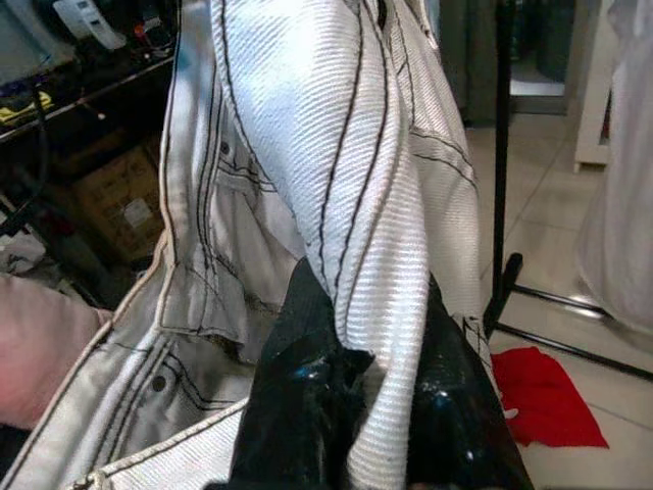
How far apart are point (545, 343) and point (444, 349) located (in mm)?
964

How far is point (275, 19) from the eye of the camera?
65 millimetres

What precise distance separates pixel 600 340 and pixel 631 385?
0.101 metres

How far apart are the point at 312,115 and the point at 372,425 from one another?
0.148ft

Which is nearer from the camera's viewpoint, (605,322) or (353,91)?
(353,91)

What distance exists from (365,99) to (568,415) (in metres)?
0.921

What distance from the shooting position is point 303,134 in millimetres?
61

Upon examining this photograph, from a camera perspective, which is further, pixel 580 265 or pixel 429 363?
pixel 580 265

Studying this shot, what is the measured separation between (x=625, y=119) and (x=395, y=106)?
79.7 cm

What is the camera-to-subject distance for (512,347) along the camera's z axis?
89.8 centimetres

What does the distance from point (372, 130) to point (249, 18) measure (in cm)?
3.0

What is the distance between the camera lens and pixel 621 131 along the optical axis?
68.3cm

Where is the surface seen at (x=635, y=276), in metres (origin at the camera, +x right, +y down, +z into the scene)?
(0.571, 0.058, 0.755)

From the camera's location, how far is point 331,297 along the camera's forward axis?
0.064 m

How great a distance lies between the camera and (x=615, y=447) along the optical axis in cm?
74.4

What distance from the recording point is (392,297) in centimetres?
5.7

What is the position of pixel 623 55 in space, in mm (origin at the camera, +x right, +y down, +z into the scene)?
(467, -300, 639)

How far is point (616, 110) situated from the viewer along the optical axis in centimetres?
67.7

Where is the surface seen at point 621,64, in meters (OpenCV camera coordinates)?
(0.469, -0.289, 0.646)

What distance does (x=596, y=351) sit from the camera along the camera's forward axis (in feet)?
2.819

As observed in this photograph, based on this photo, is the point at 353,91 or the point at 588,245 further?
the point at 588,245
